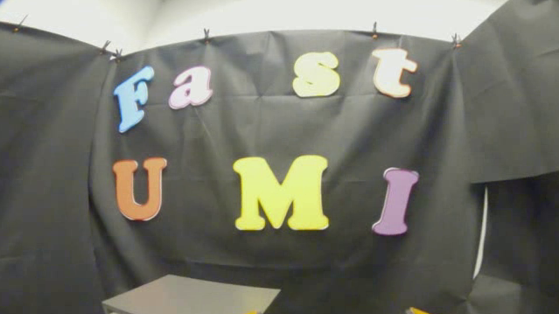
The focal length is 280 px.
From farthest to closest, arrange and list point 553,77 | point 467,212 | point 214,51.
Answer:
1. point 214,51
2. point 467,212
3. point 553,77

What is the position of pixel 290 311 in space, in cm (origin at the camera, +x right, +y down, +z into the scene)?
(1.8, 70.2, 97.0)

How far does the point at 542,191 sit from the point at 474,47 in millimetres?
786

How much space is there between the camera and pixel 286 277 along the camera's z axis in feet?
3.22

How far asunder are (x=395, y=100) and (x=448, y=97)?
241mm

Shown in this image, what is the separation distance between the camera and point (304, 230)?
98.1cm

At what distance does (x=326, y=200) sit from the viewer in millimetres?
987

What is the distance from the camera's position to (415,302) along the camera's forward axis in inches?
34.92

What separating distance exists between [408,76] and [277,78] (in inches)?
20.17

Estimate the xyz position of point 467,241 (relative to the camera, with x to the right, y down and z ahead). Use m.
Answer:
(0.709, 0.352, 0.850)

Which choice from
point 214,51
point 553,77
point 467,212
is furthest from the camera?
point 214,51

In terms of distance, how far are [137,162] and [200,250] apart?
523mm

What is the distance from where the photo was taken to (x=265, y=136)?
3.427ft

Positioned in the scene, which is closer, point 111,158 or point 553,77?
point 553,77

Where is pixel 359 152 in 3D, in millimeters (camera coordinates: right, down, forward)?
(286, -22, 986)

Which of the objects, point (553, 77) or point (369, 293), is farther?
point (369, 293)

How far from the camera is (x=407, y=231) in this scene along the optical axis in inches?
37.20

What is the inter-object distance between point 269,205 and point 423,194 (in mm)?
578

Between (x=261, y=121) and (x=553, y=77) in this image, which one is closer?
(x=553, y=77)

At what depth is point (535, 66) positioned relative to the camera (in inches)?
24.27

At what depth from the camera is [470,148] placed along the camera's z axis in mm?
976

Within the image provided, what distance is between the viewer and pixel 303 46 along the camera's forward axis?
1083mm

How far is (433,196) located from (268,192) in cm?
62.2
